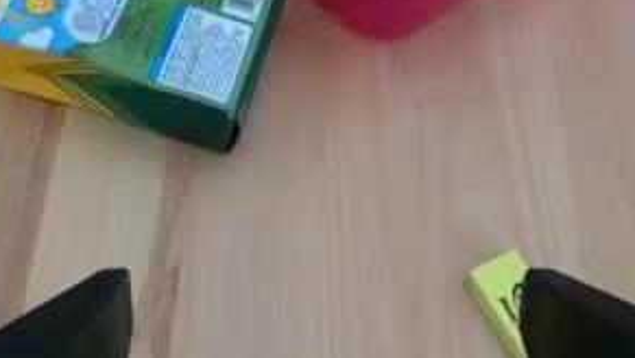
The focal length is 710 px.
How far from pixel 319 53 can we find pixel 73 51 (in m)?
0.096

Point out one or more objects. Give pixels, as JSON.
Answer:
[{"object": "yellow eraser", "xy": [505, 308]}]

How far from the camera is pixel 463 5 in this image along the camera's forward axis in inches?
11.91

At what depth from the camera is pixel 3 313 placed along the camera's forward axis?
210 mm

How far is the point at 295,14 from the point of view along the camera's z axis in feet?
0.929

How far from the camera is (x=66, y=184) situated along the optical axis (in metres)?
0.232

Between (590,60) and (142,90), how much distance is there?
0.607 feet

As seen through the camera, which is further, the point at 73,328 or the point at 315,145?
the point at 315,145

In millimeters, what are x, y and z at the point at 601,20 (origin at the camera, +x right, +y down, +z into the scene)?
(120, -68, 312)

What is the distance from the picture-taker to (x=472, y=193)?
261 millimetres

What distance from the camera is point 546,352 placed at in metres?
0.102

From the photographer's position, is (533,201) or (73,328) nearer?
(73,328)

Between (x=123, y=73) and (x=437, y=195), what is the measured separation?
0.118 metres

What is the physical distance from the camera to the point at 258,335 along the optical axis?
0.223 meters

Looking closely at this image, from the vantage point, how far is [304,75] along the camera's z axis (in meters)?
0.271

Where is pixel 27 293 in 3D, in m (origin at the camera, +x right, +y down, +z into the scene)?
(-0.091, 0.036, 0.214)

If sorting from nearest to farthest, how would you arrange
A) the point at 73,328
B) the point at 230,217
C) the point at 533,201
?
the point at 73,328, the point at 230,217, the point at 533,201

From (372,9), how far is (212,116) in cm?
7.7
